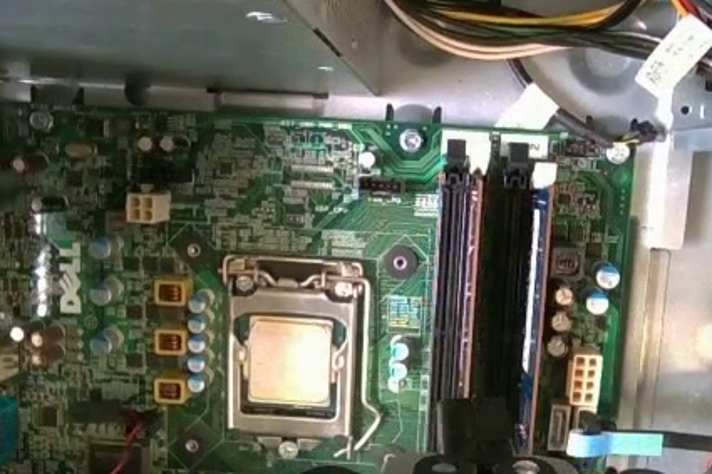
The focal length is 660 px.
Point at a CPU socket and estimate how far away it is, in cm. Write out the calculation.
Location: (297, 310)
Opposite edges: (296, 258), (296, 439)
Span in pixels = 439 - 258 = 181 px
Actual span ≈ 6.7 cm
Distance = focal length × actual span / span in pixels = 660 × 6.7 / 181 = 24.4 cm
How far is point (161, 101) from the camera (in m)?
0.23
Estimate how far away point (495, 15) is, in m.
0.22
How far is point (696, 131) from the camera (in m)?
0.21
